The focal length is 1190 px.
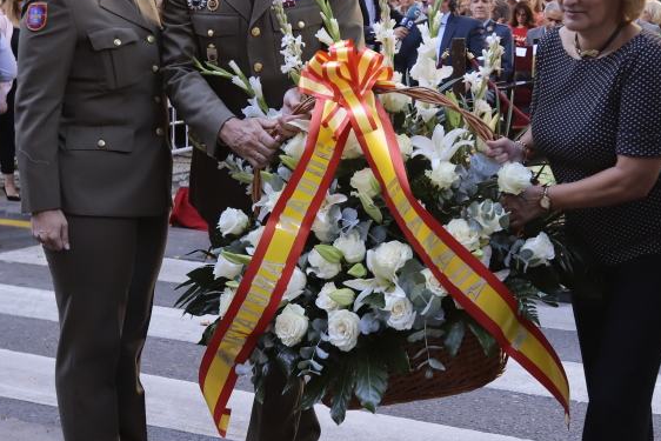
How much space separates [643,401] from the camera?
3.20m

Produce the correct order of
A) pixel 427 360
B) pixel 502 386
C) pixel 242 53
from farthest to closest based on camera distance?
1. pixel 502 386
2. pixel 242 53
3. pixel 427 360

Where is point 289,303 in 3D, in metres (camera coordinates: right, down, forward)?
(-0.11, 0.22, 3.18)

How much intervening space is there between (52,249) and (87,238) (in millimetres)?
120

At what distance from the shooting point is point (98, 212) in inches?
149

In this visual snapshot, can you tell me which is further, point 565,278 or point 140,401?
point 140,401

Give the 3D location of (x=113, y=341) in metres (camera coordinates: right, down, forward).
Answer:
(-0.70, 0.39, 3.90)

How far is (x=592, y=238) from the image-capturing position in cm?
327

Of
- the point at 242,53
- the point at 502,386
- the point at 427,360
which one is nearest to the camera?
the point at 427,360

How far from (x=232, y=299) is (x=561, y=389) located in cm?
96

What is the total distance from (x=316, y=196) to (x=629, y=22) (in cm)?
97

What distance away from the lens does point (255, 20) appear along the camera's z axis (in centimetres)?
374

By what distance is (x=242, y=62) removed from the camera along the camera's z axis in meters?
3.79

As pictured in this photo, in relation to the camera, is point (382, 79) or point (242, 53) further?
point (242, 53)

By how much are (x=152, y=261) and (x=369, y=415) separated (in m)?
1.57

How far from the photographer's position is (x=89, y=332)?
3.84 m

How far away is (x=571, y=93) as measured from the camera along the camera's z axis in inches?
128

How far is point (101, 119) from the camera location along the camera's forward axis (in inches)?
150

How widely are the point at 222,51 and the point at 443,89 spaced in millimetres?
727

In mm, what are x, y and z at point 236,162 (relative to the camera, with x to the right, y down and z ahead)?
(-281, -175, 3607)

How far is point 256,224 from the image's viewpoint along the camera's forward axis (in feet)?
11.0

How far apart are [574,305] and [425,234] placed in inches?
25.1

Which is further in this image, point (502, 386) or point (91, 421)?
point (502, 386)
